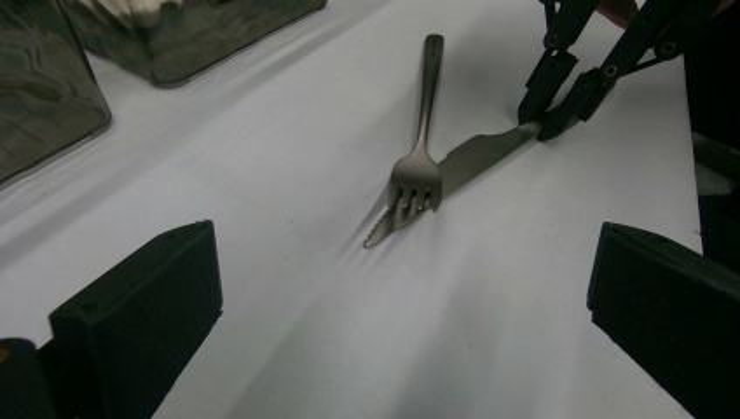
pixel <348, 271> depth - 143 mm
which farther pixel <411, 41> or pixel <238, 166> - pixel <411, 41>
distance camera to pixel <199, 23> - 187 mm
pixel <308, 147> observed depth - 182 mm
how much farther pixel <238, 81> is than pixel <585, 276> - 50 mm
